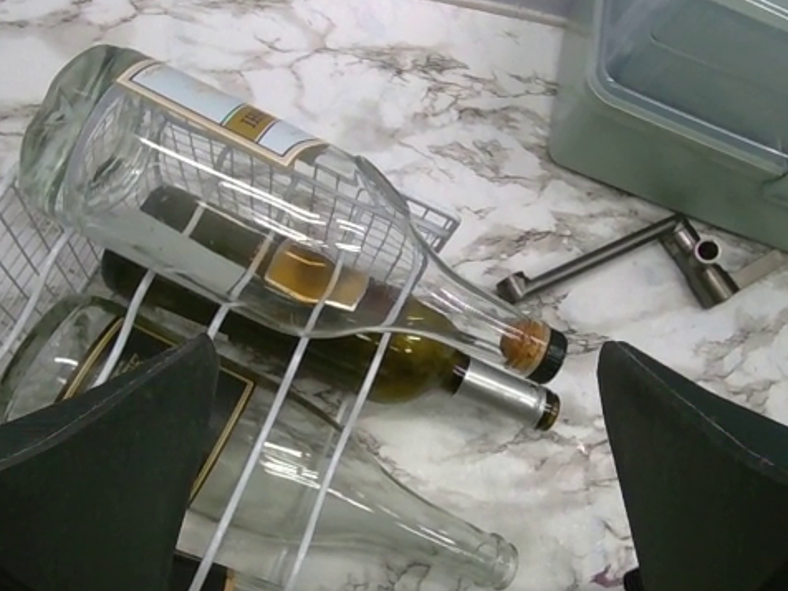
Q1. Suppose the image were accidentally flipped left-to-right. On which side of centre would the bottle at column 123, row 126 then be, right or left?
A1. Right.

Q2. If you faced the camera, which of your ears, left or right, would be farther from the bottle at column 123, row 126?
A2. Left.

